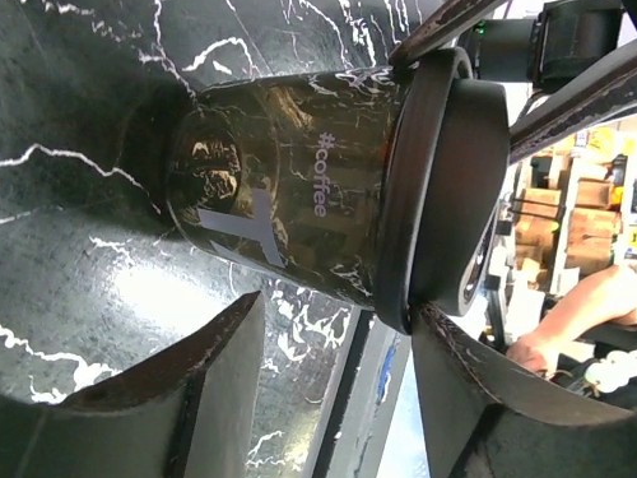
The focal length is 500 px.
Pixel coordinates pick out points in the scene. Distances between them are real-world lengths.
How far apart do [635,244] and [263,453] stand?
4.160 metres

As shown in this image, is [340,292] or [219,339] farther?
[340,292]

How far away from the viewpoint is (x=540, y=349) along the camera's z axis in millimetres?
1022

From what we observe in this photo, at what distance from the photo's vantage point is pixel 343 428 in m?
0.370

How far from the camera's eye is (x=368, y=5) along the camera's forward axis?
1.001 ft

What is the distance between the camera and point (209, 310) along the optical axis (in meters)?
0.214

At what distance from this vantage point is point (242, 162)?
15.0 centimetres

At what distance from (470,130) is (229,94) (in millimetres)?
83

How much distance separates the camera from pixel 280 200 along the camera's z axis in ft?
0.465

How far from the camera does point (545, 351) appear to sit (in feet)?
3.343

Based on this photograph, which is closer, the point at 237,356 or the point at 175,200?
the point at 237,356

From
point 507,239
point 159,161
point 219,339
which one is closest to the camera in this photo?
point 219,339

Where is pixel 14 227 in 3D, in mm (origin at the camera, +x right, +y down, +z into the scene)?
(-81, -3, 137)

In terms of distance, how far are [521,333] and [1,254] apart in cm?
114.7

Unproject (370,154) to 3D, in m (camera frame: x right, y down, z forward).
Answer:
(0.013, -0.021, 0.125)

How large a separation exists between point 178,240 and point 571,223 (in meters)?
4.112

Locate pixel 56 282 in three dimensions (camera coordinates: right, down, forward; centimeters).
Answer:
(-7.7, 1.3, 15.0)

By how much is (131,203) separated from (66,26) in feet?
0.182

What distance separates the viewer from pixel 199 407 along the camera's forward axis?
0.263 feet

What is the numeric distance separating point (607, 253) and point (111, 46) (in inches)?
163.51

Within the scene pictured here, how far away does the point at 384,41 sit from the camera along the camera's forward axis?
33.3 centimetres

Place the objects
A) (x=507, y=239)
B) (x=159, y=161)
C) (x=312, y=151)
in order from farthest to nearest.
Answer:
(x=507, y=239) → (x=159, y=161) → (x=312, y=151)

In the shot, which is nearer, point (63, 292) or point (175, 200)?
point (63, 292)
